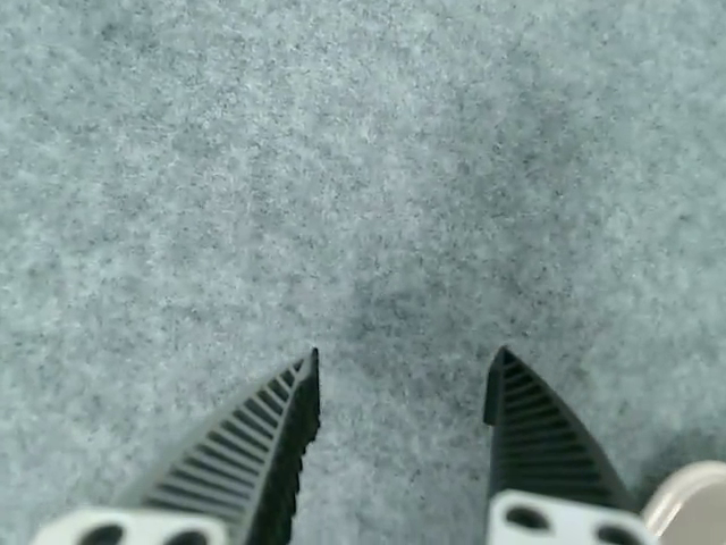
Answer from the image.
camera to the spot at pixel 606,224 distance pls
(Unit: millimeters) Seen from the camera, the spot at pixel 606,224 lies at a depth of 186 millimeters.
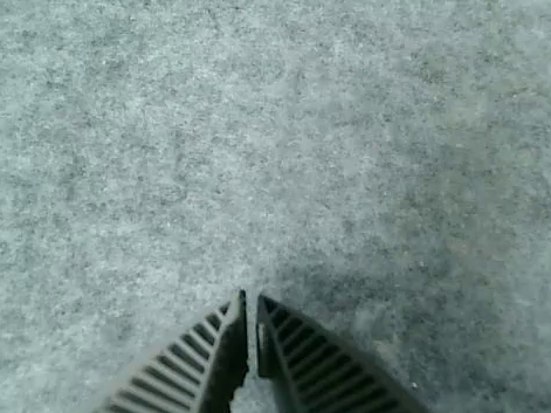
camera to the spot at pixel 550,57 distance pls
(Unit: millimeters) Seen from the camera, the spot at pixel 550,57 lies at a depth of 175 millimeters.
